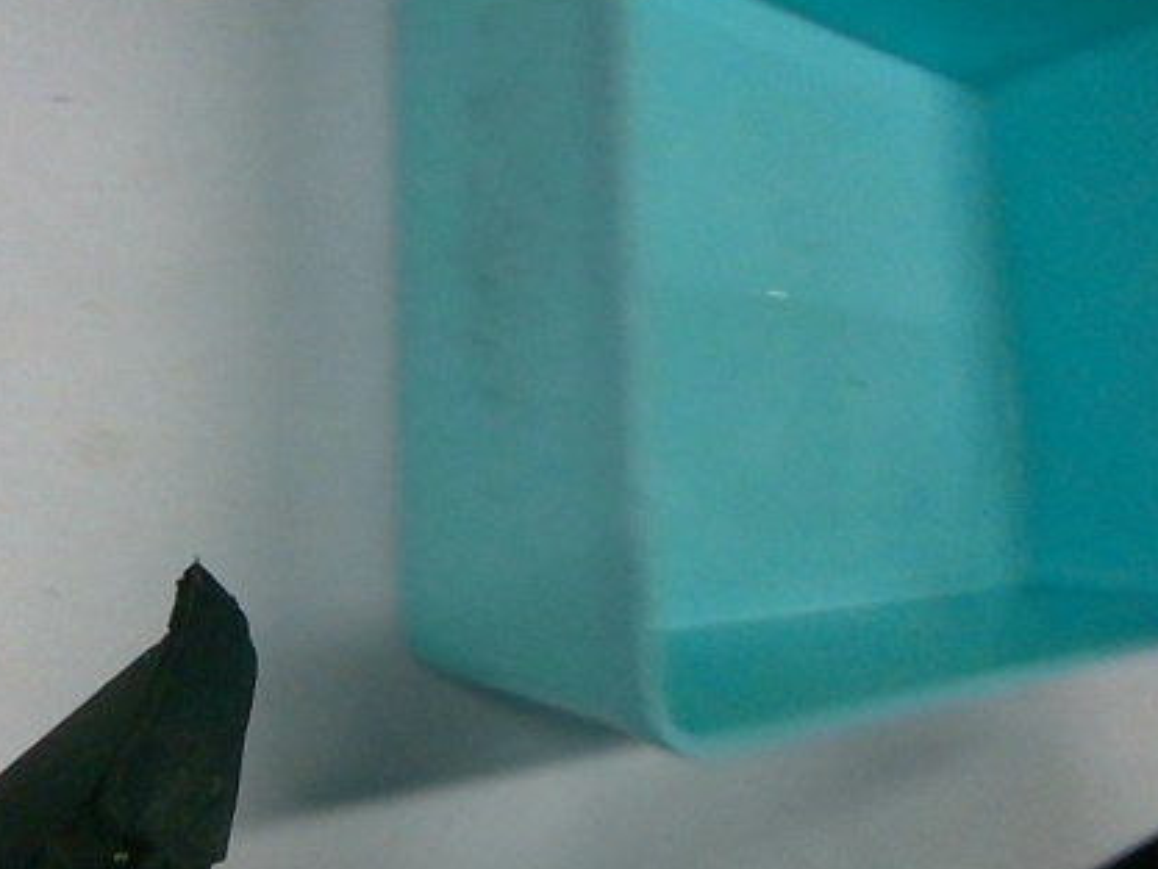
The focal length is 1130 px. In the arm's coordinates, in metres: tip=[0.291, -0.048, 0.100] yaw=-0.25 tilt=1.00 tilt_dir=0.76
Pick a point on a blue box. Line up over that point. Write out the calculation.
Blue box: pixel (828, 331)
Where the gripper would land: (143, 676)
Gap right in the image ~ 0.220 m
Gap up in the image ~ 0.113 m
Image right, in the arm's axes = (cos(yaw), sin(yaw)) = (cos(-0.25), sin(-0.25)) = (0.969, -0.247)
Image up, in the arm's axes = (-sin(yaw), cos(yaw)) = (0.247, 0.969)
Move = gap right * image right + gap up * image up = 0.220 * (0.969, -0.247) + 0.113 * (0.247, 0.969) = (0.241, 0.055) m
Goal = tip + move = (0.291, -0.048) + (0.241, 0.055) = (0.532, 0.007) m
Length of the move = sqrt(0.241**2 + 0.055**2) = 0.247 m
Lined up already (within 0.02 m)? 0.247 >= 0.02, so no
